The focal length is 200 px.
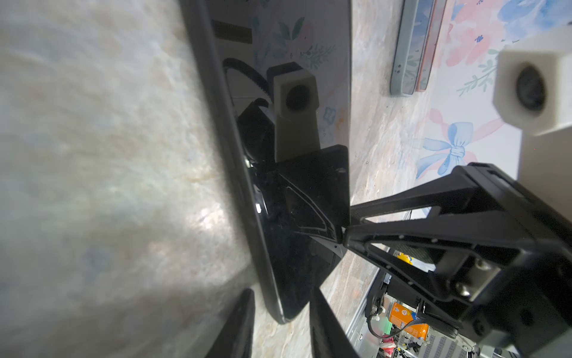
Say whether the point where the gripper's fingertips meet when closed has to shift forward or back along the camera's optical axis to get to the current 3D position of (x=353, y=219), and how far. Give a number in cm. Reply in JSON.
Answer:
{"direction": "forward", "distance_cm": 4.6}

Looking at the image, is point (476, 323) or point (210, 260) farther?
point (476, 323)

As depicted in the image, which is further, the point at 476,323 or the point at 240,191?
the point at 476,323

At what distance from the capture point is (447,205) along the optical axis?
126 mm

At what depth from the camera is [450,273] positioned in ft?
0.380

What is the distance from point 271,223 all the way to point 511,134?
66.2 centimetres

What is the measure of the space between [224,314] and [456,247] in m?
0.117

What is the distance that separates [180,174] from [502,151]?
27.51 inches

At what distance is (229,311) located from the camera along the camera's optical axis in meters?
0.089

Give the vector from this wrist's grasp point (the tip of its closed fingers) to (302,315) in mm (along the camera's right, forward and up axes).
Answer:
(17, 58, -42)

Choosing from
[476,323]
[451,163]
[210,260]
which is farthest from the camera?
[451,163]

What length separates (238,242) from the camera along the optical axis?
84 millimetres

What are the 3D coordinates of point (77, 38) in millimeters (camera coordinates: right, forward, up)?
(-40, 39, 26)

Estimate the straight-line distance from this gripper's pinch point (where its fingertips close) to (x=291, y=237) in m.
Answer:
0.027

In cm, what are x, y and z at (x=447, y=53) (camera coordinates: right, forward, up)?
(40.8, 49.0, 29.8)

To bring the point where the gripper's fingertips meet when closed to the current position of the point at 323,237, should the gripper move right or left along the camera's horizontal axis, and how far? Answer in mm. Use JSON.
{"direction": "right", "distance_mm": 25}

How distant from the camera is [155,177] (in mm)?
55

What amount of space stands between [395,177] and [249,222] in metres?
0.311

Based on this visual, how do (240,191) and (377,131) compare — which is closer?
(240,191)

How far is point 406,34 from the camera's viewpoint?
7.25 inches

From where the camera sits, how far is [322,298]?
8.4 centimetres

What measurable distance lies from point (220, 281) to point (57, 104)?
0.069 m

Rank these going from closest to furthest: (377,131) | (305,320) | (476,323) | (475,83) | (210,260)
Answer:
(210,260), (476,323), (305,320), (377,131), (475,83)

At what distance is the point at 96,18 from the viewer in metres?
0.040

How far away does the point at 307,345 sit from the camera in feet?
0.571

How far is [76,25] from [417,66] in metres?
0.288

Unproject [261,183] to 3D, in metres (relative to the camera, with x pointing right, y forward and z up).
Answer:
(-0.008, 0.077, 0.000)
